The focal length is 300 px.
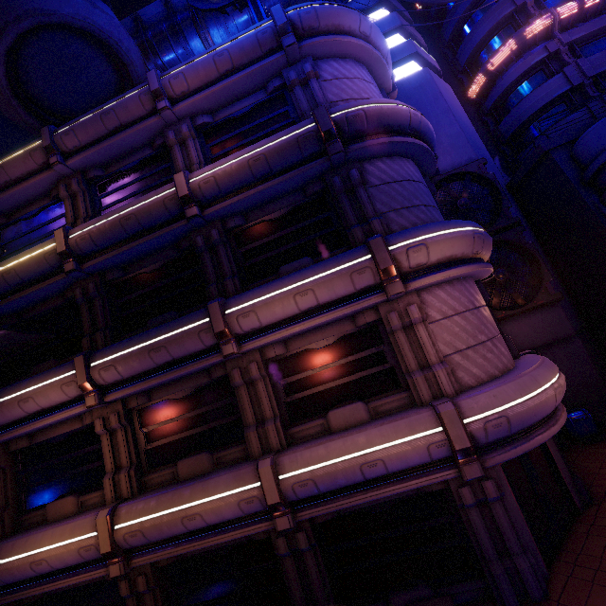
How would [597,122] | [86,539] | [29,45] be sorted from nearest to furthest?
1. [86,539]
2. [29,45]
3. [597,122]

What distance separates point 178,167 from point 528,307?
661 inches

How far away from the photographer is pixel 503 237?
1547cm

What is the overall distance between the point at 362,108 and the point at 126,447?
13088 millimetres

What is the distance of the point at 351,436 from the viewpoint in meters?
7.80

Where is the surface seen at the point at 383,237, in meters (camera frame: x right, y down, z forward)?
(2.31, -1.88, 8.66)

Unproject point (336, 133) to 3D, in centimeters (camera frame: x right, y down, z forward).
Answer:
(103, -519, 930)

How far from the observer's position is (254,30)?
34.9 ft

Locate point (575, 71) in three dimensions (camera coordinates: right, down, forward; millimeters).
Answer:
(17828, -15162, 19844)

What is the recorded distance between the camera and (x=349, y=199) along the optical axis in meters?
9.80

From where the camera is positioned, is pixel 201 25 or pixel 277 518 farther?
pixel 201 25

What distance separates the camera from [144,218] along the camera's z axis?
1030 centimetres

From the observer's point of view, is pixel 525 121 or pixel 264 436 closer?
pixel 264 436

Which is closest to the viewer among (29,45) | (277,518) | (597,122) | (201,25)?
(277,518)

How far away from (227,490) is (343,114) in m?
11.4

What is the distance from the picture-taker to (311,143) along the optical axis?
31.2ft

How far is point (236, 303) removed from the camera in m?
8.97

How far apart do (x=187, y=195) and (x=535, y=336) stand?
1713 centimetres

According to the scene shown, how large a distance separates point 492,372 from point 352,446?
452 cm

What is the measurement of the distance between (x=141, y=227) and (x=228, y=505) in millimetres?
9039

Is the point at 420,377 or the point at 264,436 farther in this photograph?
the point at 264,436

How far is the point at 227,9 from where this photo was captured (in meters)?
13.3

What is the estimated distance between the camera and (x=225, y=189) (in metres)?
10.0
